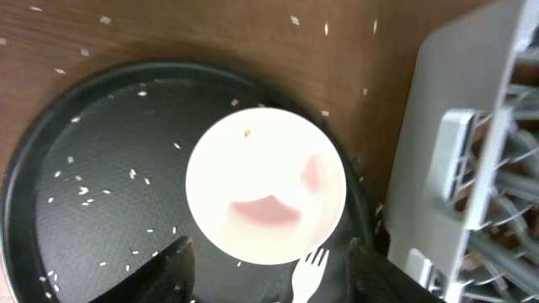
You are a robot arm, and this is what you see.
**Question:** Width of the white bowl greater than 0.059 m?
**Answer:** yes

